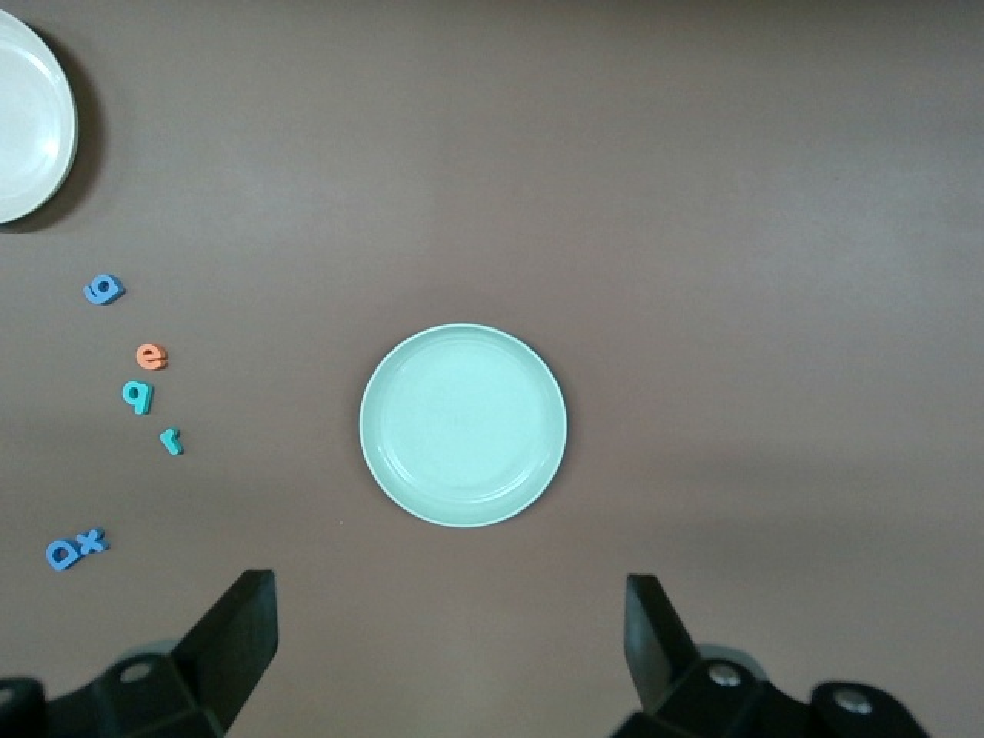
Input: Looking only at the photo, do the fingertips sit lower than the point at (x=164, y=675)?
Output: no
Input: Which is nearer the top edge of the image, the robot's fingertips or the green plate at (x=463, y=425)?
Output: the green plate at (x=463, y=425)
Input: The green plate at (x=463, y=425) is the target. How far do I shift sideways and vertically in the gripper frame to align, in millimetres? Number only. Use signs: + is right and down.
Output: (-17, 43)
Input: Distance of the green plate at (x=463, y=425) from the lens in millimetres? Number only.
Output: 591
